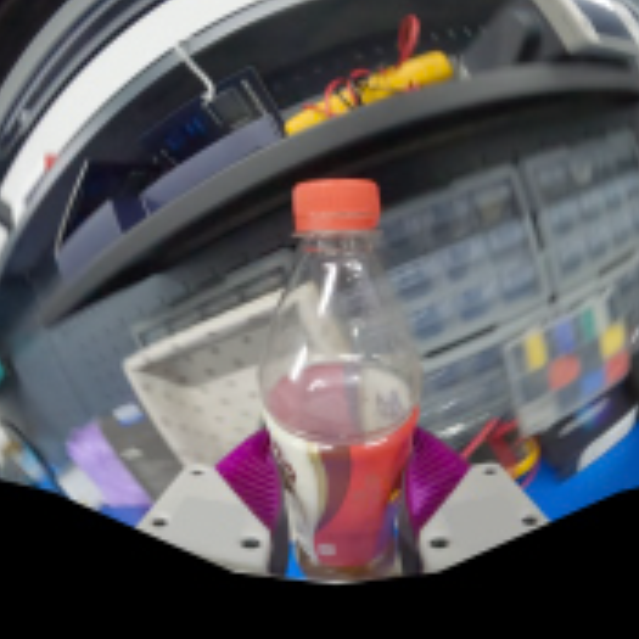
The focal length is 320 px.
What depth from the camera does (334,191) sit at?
0.09 metres

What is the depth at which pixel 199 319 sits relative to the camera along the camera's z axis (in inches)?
15.19

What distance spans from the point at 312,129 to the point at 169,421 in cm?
36.2

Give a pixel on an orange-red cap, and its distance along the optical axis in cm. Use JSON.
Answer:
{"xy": [341, 206], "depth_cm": 8.7}

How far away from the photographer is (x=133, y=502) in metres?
0.46

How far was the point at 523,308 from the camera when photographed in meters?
0.34

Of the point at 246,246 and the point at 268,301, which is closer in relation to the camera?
the point at 268,301

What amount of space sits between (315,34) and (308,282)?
1.248 feet

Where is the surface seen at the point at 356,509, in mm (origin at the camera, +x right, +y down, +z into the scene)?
(13, 74, 107)

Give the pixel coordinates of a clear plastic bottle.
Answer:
(337, 381)

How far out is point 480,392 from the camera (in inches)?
15.17

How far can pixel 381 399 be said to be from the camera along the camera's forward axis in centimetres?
9.1

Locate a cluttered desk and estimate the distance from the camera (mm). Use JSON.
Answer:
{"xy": [476, 253], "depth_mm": 331}

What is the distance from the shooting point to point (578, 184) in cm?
27.7

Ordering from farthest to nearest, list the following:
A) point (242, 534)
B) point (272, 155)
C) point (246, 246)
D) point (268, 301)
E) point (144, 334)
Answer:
point (246, 246)
point (144, 334)
point (268, 301)
point (272, 155)
point (242, 534)

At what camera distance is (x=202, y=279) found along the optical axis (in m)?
0.57

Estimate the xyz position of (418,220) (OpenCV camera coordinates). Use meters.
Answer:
(0.108, -0.108, 0.328)

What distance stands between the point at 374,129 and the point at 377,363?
16.9cm

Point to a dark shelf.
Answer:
[330, 89]

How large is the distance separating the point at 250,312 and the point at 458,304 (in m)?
0.24

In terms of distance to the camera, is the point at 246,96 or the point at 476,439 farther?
the point at 476,439
